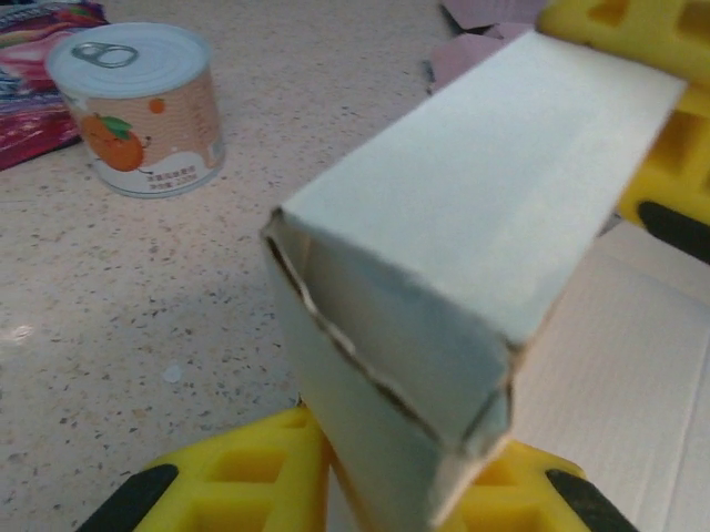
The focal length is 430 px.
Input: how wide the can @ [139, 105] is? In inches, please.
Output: 2.7
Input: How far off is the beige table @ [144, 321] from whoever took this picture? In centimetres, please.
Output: 18.8
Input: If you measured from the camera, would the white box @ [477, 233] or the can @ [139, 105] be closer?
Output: white box
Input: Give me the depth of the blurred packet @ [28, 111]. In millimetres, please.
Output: 244
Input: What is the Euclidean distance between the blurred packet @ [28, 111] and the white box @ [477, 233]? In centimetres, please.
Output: 29.6
